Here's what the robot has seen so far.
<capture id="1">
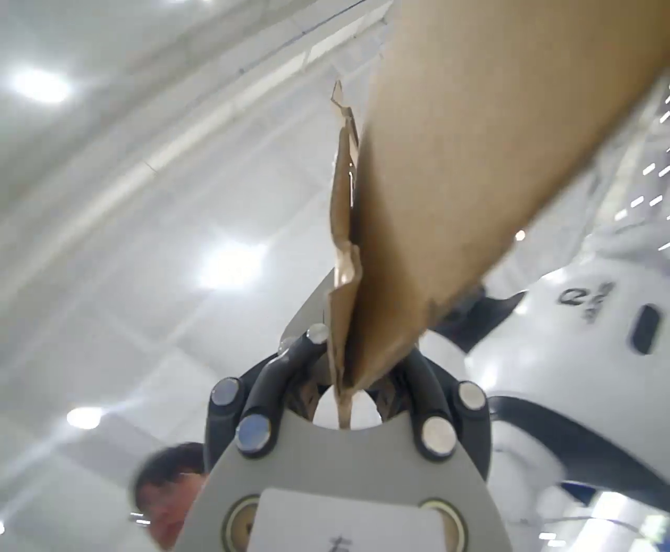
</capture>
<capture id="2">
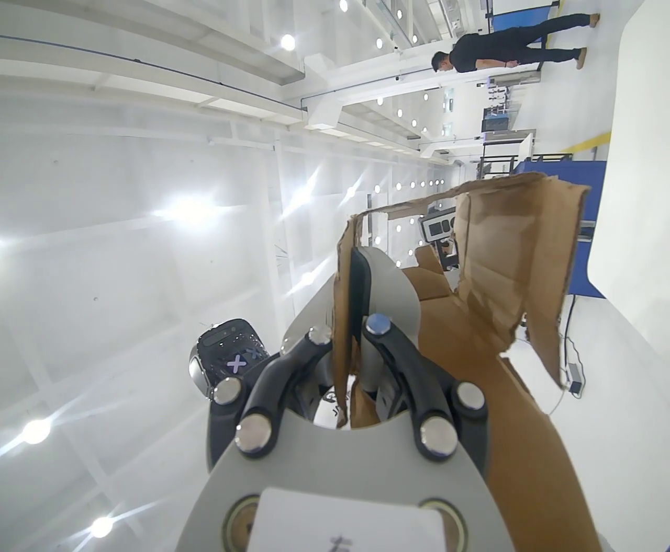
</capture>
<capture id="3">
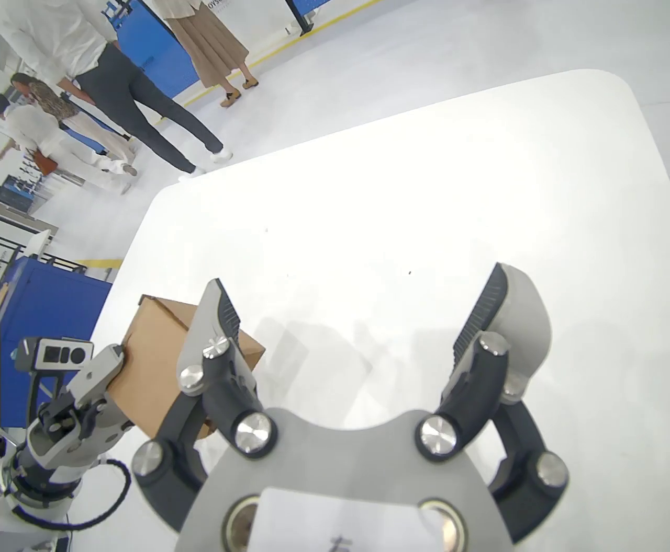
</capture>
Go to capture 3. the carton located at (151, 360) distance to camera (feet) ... 0.6
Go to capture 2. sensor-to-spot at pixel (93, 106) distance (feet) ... 7.7
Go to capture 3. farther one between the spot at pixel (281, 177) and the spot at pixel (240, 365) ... spot at pixel (281, 177)
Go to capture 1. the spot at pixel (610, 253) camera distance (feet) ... 1.3
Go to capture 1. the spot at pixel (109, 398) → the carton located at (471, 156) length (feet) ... 16.2
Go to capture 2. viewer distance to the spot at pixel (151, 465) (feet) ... 9.6
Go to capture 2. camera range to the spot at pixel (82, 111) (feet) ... 7.5
